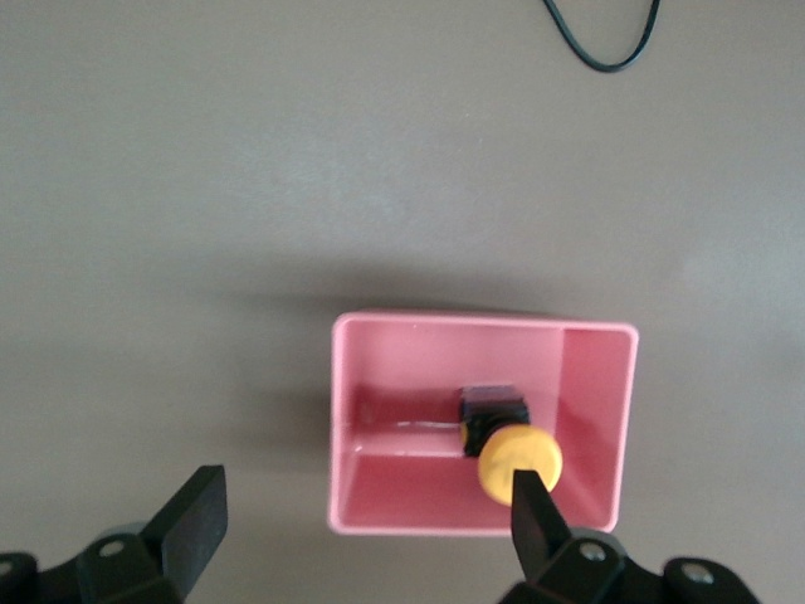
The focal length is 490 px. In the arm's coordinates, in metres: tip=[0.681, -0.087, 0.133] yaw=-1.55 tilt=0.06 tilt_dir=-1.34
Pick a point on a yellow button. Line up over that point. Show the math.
Yellow button: at (516, 447)
Where the gripper would land: (373, 380)
Gap right in the image: about 0.065 m
Gap up in the image: about -0.012 m
Image right, in the arm's axes = (cos(yaw), sin(yaw)) = (cos(-1.55), sin(-1.55)) = (0.021, -1.000)
Image up, in the arm's axes = (-sin(yaw), cos(yaw)) = (1.000, 0.021)
Move = gap right * image right + gap up * image up = 0.065 * (0.021, -1.000) + (-0.012) * (1.000, 0.021) = (-0.011, -0.065) m
New position = tip + move = (0.681, -0.087) + (-0.011, -0.065) = (0.670, -0.152) m
Length of the move = sqrt((-0.011)^2 + (-0.065)^2) = 0.066 m
Lined up before the move (within 0.02 m)? 0.066 >= 0.02, so no
